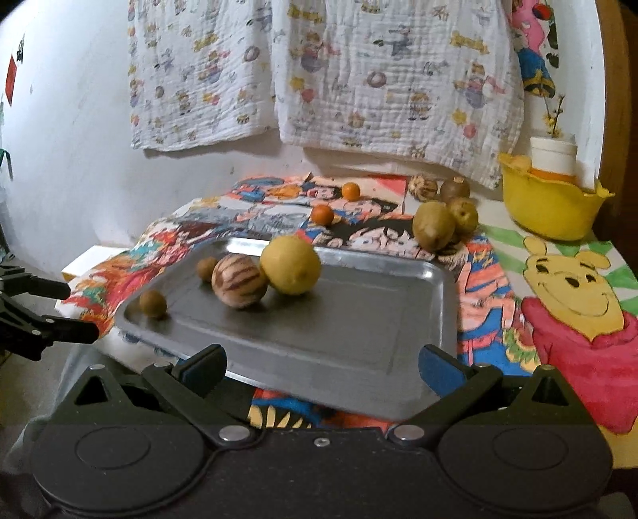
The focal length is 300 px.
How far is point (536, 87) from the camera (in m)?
0.358
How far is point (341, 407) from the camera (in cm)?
16.5
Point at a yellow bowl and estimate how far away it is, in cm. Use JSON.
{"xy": [554, 209], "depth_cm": 31.8}
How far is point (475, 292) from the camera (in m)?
0.256
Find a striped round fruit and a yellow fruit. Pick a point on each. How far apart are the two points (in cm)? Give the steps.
Striped round fruit: at (240, 283), depth ≈ 24.3 cm
Yellow fruit: at (289, 262), depth ≈ 25.5 cm
Gap across the image ≈ 4.4 cm
Depth gap = 25.5 - 24.3 = 1.2 cm
Total distance = sqrt(gap across the image^2 + depth gap^2) = sqrt(4.4^2 + 1.2^2) = 4.6 cm
